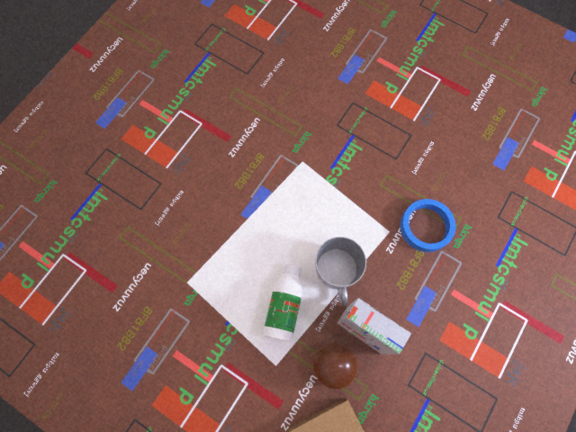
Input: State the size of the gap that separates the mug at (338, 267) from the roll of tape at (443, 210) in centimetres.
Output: 10.2
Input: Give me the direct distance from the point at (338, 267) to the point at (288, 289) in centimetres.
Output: 11.2
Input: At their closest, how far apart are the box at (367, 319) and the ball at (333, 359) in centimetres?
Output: 2.7
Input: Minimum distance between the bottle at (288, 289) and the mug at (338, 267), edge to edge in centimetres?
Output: 2.5
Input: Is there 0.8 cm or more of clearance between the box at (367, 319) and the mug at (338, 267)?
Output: No
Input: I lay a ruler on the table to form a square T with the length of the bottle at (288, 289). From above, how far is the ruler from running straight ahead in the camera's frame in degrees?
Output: 77
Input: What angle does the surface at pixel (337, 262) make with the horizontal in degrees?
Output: 0
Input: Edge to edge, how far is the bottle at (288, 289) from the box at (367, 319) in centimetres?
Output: 7.1
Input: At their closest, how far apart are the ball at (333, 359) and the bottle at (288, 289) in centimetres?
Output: 4.5
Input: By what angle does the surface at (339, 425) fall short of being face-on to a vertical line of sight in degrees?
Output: 0
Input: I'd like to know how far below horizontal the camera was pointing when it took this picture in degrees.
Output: 73
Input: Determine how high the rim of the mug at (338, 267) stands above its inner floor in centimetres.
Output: 6.5
